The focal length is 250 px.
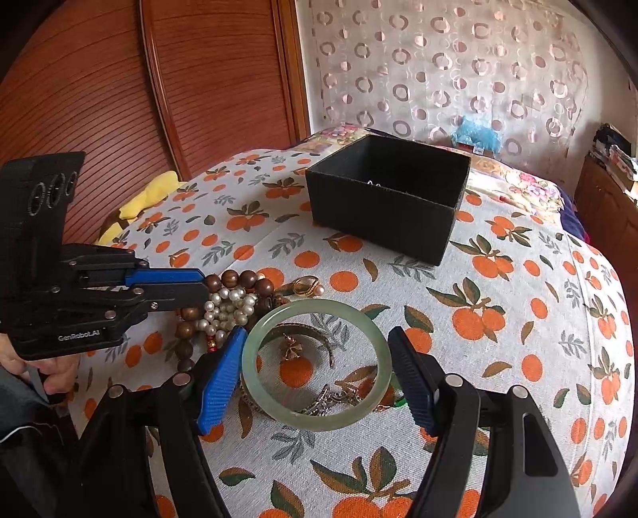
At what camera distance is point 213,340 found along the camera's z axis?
0.156 m

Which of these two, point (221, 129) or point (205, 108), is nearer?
point (205, 108)

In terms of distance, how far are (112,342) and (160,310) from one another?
0.039 meters

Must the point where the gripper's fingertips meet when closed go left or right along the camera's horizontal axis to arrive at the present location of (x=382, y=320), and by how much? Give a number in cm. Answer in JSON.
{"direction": "right", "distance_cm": 4.2}

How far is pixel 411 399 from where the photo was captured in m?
0.078

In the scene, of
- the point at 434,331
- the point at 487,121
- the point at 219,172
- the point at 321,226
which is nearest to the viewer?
the point at 434,331

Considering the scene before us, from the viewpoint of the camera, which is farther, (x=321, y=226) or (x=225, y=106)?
(x=225, y=106)

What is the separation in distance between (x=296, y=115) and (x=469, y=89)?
132.9cm

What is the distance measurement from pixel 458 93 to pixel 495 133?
0.410m

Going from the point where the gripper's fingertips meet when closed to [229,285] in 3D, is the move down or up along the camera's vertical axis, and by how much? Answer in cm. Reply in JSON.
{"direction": "up", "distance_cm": 2.5}

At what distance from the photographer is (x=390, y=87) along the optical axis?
1.498 m

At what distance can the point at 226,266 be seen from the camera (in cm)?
21.2

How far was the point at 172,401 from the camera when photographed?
0.060 meters

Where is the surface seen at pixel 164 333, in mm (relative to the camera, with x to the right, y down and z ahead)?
(-125, 53, 166)

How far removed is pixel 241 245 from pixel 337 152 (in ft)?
0.432

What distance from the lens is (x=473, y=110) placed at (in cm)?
128.8

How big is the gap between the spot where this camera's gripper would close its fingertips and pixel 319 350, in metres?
0.025

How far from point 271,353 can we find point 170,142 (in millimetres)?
899

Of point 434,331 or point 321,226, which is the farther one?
point 321,226

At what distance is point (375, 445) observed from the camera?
4.09 inches

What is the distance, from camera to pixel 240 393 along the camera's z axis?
0.132m

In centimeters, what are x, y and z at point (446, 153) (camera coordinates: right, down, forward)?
(13.9, -12.5, 21.7)

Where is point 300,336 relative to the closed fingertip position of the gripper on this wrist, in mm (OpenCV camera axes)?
(-13, 8, 27)

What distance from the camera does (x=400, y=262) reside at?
19.1cm

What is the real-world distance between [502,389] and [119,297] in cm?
23.1

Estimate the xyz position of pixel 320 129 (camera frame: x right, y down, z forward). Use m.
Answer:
(0.025, -1.349, 2.112)

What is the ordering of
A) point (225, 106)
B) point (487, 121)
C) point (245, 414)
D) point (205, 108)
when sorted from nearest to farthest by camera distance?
point (245, 414) → point (205, 108) → point (225, 106) → point (487, 121)
